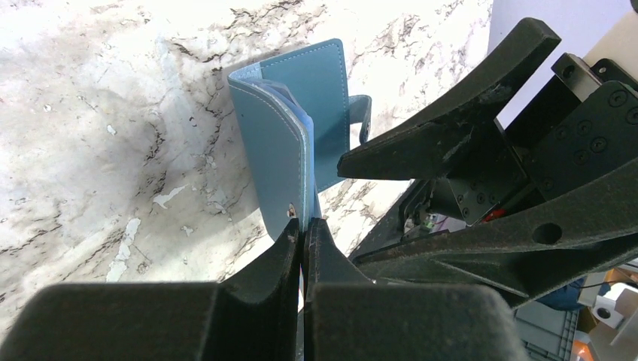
Is the gripper lined up with the teal card holder near (290,128) to within 1.8 centimetres?
Answer: No
If the gripper moves 4 centimetres in the direction it points, is it still short of the teal card holder near (290,128), or not?
Answer: No
